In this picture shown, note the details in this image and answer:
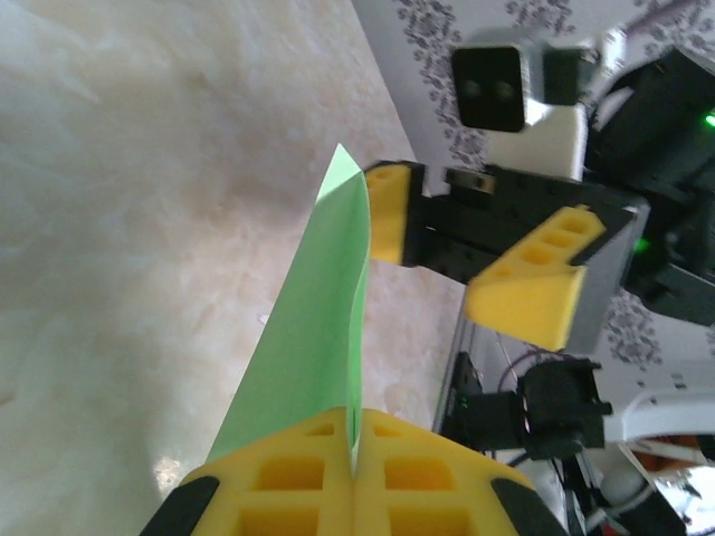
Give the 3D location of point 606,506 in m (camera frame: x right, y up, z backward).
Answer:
(0.309, -0.283, -0.524)

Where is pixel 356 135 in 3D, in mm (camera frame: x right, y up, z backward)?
(7, 145, -469)

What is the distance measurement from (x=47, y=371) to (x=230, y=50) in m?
0.245

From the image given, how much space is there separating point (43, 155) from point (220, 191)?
0.098 meters

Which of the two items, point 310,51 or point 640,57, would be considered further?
point 640,57

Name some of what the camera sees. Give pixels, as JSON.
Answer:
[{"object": "paper", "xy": [313, 335]}]

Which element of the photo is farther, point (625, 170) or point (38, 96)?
point (625, 170)

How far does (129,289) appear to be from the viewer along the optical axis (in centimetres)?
19.4

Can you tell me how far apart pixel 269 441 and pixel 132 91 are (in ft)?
0.708

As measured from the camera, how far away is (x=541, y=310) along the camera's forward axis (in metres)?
0.153

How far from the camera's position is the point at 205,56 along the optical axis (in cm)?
28.1

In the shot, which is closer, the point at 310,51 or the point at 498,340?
the point at 310,51

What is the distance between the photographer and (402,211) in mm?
250

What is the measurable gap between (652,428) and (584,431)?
0.186ft

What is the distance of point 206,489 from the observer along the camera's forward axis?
2.41 inches

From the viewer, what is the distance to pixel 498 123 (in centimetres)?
21.2

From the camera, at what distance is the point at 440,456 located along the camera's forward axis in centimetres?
7.1

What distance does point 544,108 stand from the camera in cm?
20.0
